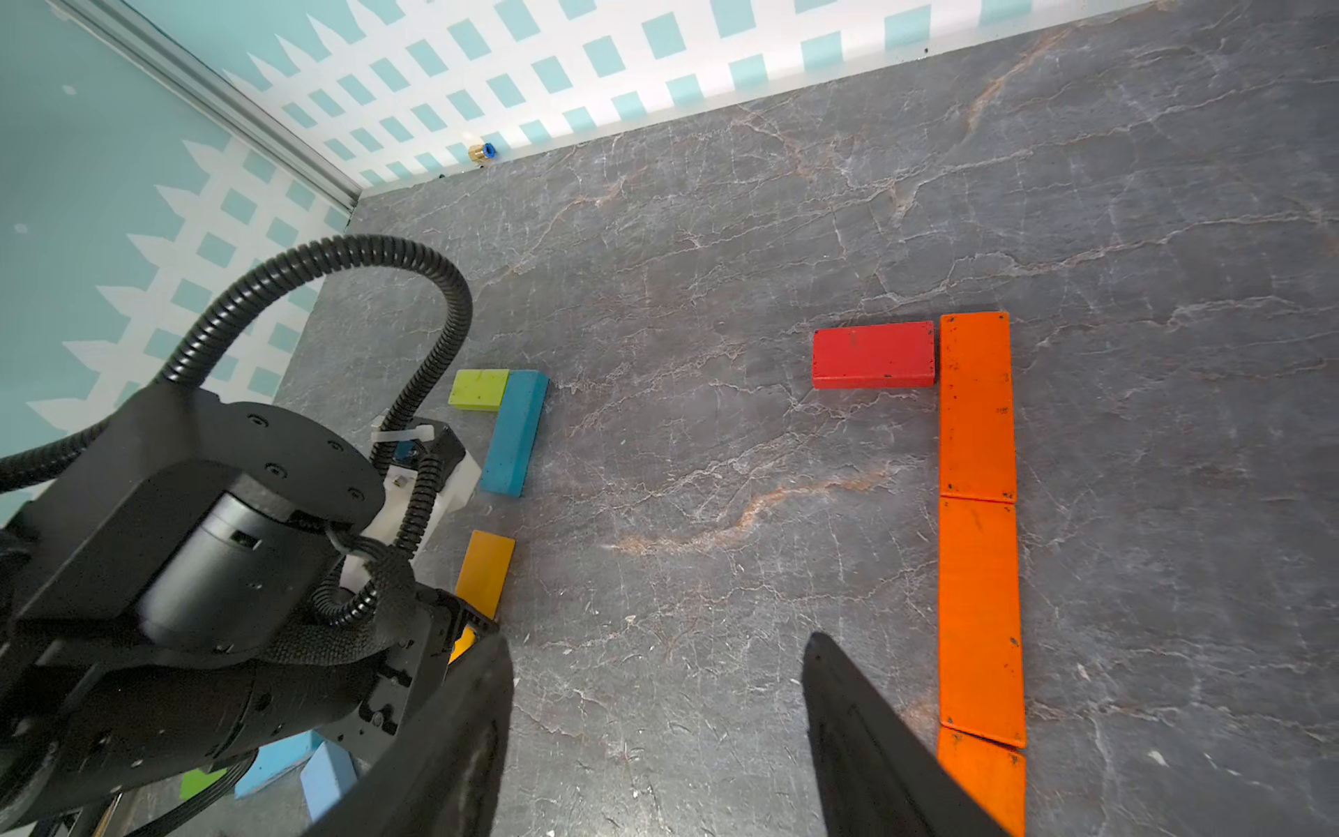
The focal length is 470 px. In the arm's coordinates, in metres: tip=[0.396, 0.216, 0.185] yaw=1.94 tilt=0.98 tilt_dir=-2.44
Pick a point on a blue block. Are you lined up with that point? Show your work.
Blue block: pixel (527, 385)
Where the gripper would land if it went straight down: (805, 656)
Error right in the picture ≈ -0.183 m
Error up in the picture ≈ 0.170 m
Picture right, in the arm's axes = (cos(yaw), sin(yaw)) = (cos(1.94), sin(1.94)) = (-0.361, 0.933)
Picture up, in the arm's axes = (-sin(yaw), cos(yaw)) = (-0.933, -0.361)
Move = error right × picture right + error up × picture up = -0.183 × (-0.361, 0.933) + 0.170 × (-0.933, -0.361) = (-0.093, -0.232) m
Target = tip + move = (0.396, 0.216) + (-0.093, -0.232) = (0.303, -0.016) m
Length of the move = √((-0.093)² + (-0.232)²) = 0.250 m
Lined up (within 0.02 m)? 0.250 ≥ 0.02, so no
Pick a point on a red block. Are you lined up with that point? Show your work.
Red block: pixel (867, 356)
Where the gripper would land if it went straight down: (805, 656)
Error right in the picture ≈ 0.052 m
Error up in the picture ≈ 0.138 m
Picture right, in the arm's axes = (cos(yaw), sin(yaw)) = (cos(1.94), sin(1.94)) = (-0.361, 0.933)
Picture up, in the arm's axes = (-sin(yaw), cos(yaw)) = (-0.933, -0.361)
Move = error right × picture right + error up × picture up = 0.052 × (-0.361, 0.933) + 0.138 × (-0.933, -0.361) = (-0.148, -0.001) m
Target = tip + move = (0.396, 0.216) + (-0.148, -0.001) = (0.248, 0.215) m
Length of the move = √((-0.148)² + (-0.001)²) = 0.148 m
Lined up (within 0.02 m)? 0.148 ≥ 0.02, so no
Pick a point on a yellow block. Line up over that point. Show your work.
Yellow block: pixel (490, 550)
Where the gripper would land if it went straight down: (805, 656)
Error right in the picture ≈ -0.212 m
Error up in the picture ≈ 0.059 m
Picture right, in the arm's axes = (cos(yaw), sin(yaw)) = (cos(1.94), sin(1.94)) = (-0.361, 0.933)
Picture up, in the arm's axes = (-sin(yaw), cos(yaw)) = (-0.933, -0.361)
Move = error right × picture right + error up × picture up = -0.212 × (-0.361, 0.933) + 0.059 × (-0.933, -0.361) = (0.021, -0.219) m
Target = tip + move = (0.396, 0.216) + (0.021, -0.219) = (0.417, -0.003) m
Length of the move = √(0.021² + (-0.219)²) = 0.220 m
Lined up to begin with (within 0.02 m)? 0.220 ≥ 0.02, so no
